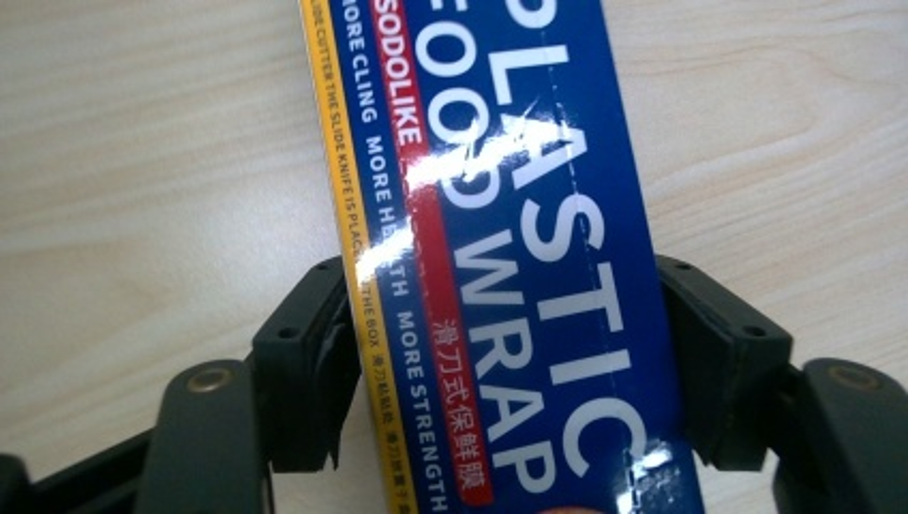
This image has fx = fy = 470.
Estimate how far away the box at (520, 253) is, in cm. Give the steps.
True size: about 5.1 cm
Edges: (349, 284), (648, 230)
Apparent size = sqrt((648 - 349)^2 + (284 - 230)^2) = 304 px
Distance from the camera = focal length * true size / apparent size = 470 * 5.1 / 304 = 7.9 cm
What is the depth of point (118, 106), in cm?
12.4
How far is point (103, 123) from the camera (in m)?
0.123
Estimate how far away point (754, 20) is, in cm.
14.1
